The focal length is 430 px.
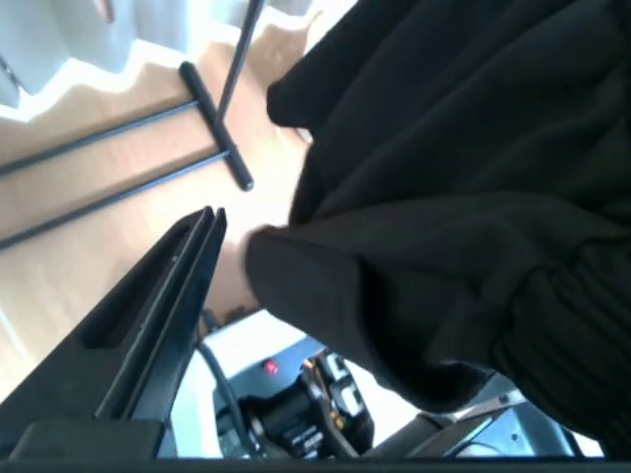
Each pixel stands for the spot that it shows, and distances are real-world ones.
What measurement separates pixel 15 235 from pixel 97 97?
1.354 feet

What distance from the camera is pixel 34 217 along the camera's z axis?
1.116 meters

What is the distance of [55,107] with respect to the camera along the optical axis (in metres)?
1.164

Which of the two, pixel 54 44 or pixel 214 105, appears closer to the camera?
pixel 54 44

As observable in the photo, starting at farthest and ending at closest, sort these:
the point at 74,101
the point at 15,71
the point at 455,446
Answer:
the point at 74,101 > the point at 15,71 > the point at 455,446

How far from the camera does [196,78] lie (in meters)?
1.267

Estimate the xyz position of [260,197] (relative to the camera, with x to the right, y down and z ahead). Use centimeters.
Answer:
(-16.2, -11.7, 130.7)

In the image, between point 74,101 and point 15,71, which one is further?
point 74,101

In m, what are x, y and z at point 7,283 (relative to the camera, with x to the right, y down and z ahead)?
(-0.736, 0.112, 1.083)

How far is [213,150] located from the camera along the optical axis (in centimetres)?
127.8

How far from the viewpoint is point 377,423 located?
1.081 meters

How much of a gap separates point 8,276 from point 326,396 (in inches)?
32.42

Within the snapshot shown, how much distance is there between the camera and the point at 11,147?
1.120m

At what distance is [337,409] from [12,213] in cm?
94.2

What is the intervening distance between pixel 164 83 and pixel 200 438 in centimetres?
94.6

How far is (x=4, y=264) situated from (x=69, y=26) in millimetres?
579

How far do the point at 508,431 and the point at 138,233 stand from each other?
1055mm

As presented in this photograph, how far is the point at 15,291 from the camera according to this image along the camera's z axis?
1.085m

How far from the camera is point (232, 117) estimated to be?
4.303 feet

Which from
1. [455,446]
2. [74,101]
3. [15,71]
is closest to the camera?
[455,446]

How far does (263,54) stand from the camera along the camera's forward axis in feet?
4.502

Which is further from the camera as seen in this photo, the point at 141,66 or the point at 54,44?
the point at 141,66

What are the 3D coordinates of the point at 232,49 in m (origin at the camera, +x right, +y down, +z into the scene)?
(-0.254, -0.575, 1.339)
